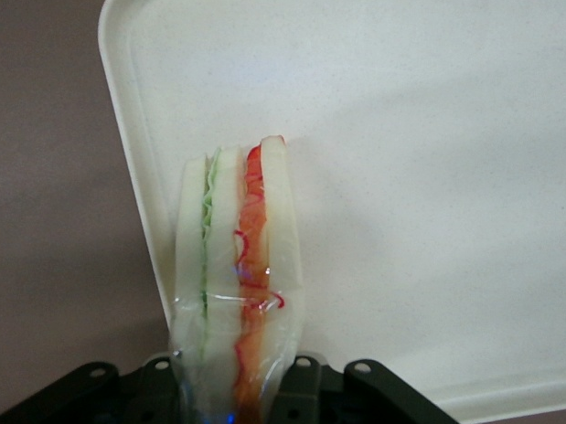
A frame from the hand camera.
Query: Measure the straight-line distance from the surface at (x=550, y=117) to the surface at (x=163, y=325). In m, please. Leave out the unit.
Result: 0.248
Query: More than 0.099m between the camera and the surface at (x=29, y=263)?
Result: yes
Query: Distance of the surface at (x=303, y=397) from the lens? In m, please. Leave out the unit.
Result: 0.088
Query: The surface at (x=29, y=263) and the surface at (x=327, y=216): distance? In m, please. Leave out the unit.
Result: 0.171
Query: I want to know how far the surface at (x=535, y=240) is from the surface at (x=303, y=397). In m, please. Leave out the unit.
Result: 0.183
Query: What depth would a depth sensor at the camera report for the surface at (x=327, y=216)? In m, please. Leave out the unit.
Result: 0.198
